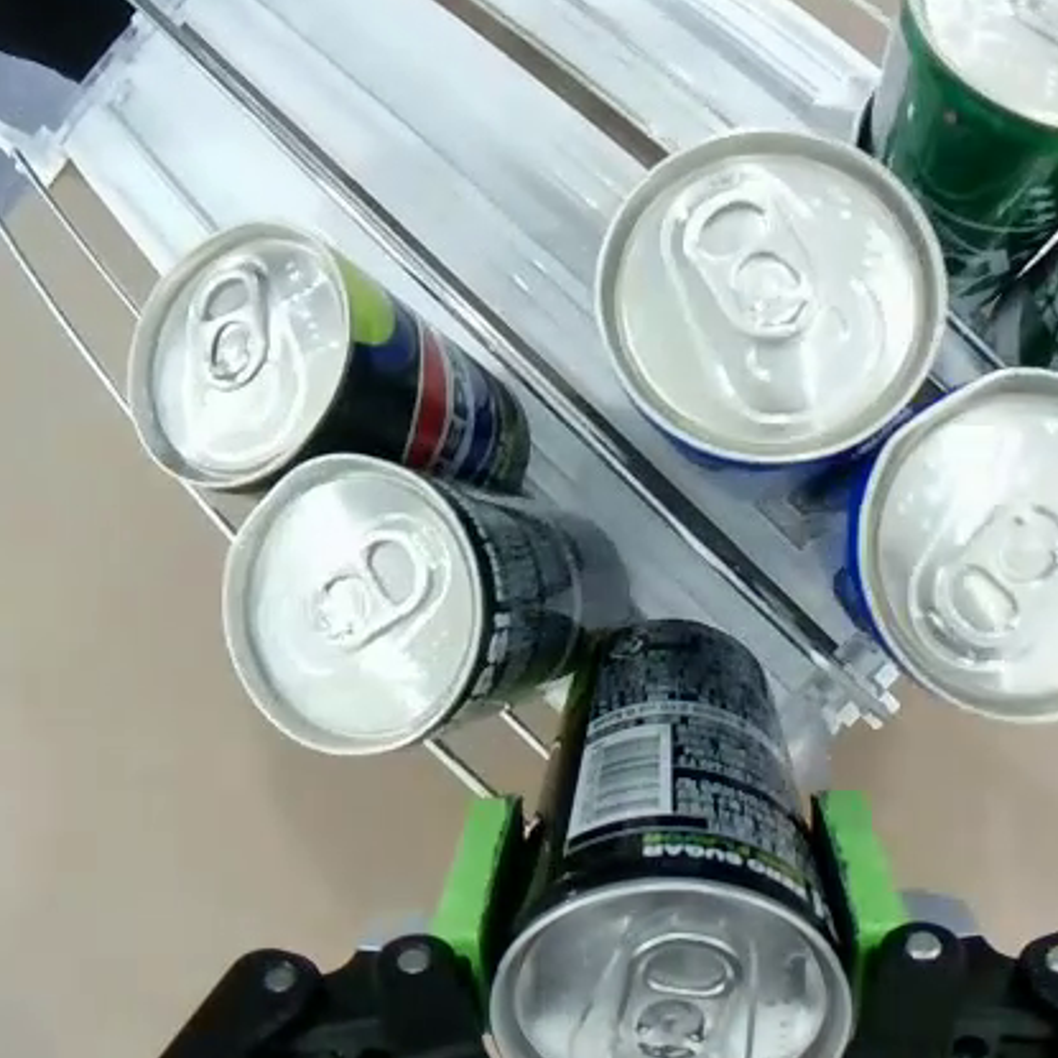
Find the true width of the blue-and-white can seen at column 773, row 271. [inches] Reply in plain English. A gripper closing on the blue-and-white can seen at column 773, row 271 needs an opening of about 2.1 in.
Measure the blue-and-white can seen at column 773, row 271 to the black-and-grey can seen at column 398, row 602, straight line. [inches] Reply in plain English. The blue-and-white can seen at column 773, row 271 and the black-and-grey can seen at column 398, row 602 sit about 3.2 in from each other.
